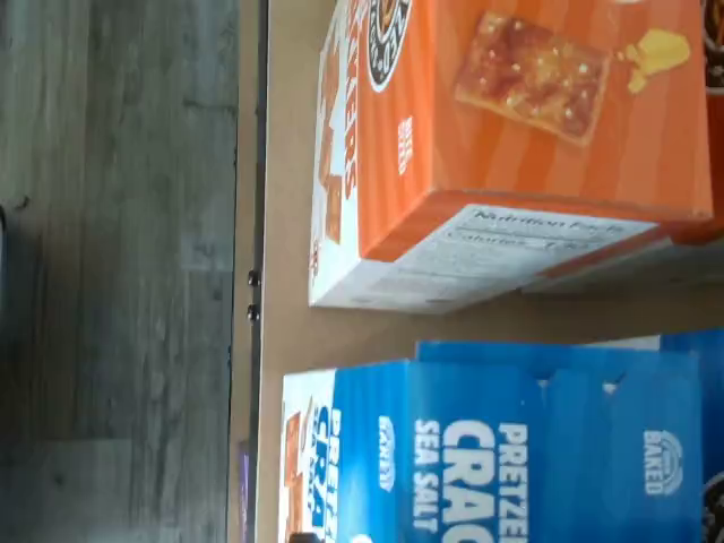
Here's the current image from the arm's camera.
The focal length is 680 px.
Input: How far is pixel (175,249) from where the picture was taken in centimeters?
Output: Approximately 104.9 centimetres
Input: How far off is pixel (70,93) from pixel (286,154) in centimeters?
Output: Approximately 83.8 centimetres
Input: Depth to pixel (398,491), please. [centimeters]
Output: Approximately 14.0 centimetres
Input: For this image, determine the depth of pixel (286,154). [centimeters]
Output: Approximately 36.3 centimetres
